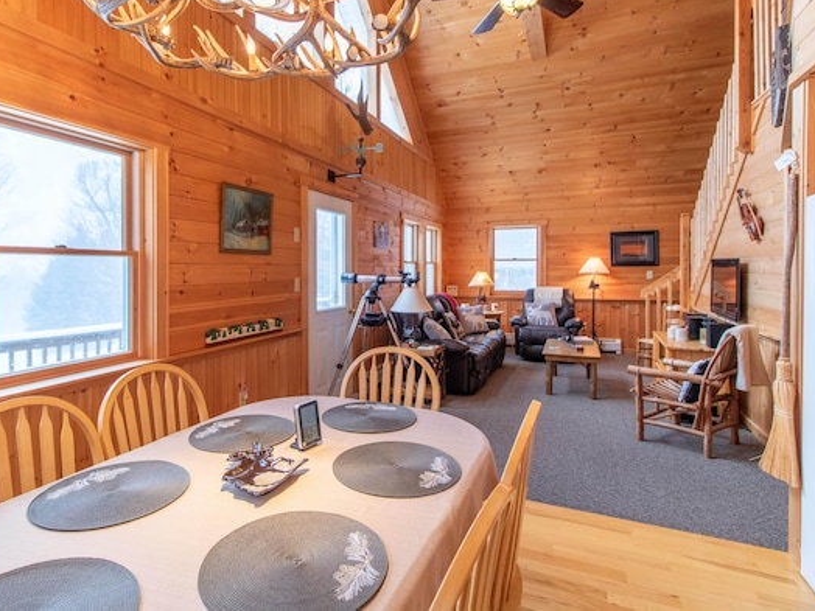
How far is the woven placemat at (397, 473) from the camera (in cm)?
134.8
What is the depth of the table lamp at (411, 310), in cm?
314.8
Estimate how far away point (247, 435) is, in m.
1.657
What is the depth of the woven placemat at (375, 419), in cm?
182.0
